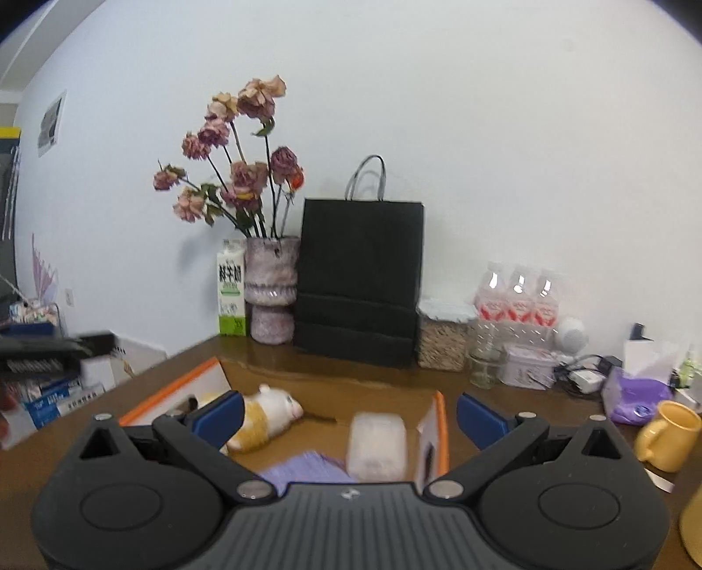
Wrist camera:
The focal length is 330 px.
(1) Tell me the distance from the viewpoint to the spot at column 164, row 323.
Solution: about 38.7 inches
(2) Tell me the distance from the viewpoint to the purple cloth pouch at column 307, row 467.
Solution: about 13.3 inches
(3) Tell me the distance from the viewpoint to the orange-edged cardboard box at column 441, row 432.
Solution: about 12.5 inches
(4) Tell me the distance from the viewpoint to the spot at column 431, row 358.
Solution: about 25.3 inches
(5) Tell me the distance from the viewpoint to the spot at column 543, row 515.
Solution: about 1.7 inches
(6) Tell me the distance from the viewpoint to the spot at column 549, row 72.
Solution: about 19.5 inches
